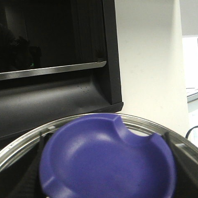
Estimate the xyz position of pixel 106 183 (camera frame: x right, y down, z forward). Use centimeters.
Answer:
(0.3, 3.4, 8.3)

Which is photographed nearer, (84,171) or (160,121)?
(84,171)

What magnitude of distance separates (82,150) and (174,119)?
0.682 meters

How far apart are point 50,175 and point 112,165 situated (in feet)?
0.085

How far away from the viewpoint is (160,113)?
0.673 m

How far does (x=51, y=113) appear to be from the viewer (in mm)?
416

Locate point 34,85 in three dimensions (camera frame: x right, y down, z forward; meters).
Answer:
(-0.131, -0.028, 0.415)

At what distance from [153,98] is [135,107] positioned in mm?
84

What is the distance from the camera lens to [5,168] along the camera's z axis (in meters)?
0.074

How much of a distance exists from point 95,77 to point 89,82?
2.0 cm

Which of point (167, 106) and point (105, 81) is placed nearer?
point (105, 81)

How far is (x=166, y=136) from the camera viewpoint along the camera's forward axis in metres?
0.098

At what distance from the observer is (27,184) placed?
7.1 cm

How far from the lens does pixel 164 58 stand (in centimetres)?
66.0

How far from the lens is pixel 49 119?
16.07 inches

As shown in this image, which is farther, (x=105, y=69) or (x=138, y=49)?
(x=138, y=49)

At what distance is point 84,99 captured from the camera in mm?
462

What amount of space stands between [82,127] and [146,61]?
557 millimetres

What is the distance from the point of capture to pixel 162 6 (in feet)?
2.078

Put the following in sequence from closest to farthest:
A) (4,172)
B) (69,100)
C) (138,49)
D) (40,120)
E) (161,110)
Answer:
1. (4,172)
2. (40,120)
3. (69,100)
4. (138,49)
5. (161,110)

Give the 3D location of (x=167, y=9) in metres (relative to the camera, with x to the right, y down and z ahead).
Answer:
(0.226, -0.294, 0.649)

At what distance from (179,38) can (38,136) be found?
2.210 feet

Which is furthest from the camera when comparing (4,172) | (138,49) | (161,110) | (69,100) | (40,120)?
(161,110)
